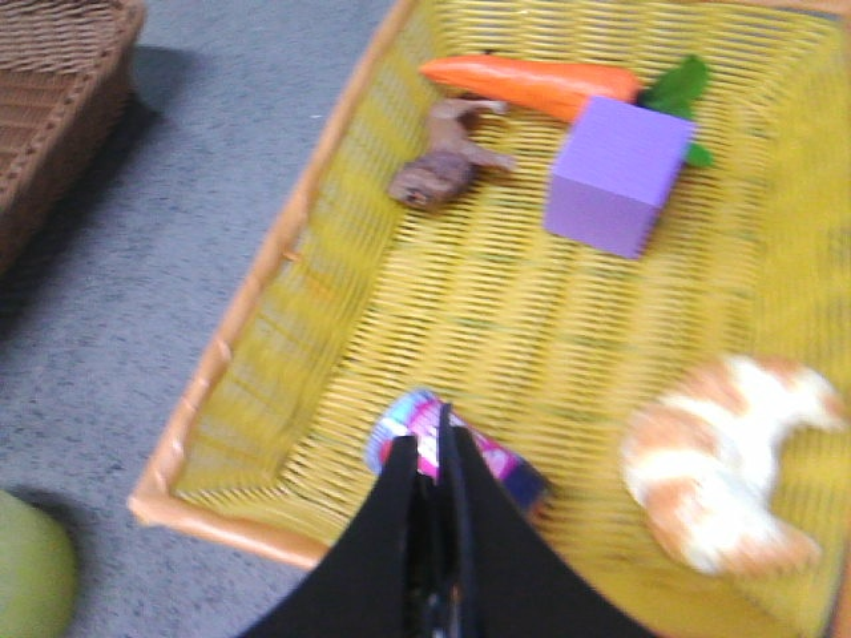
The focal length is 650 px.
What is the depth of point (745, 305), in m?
0.370
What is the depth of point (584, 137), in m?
0.362
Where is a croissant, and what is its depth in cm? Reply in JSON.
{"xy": [718, 459], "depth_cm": 27.4}
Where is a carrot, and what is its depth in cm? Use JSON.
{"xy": [532, 83], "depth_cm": 41.8}
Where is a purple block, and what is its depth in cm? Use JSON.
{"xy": [618, 174], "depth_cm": 34.8}
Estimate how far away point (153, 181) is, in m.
0.477
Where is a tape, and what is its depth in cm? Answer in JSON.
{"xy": [27, 576], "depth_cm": 29.4}
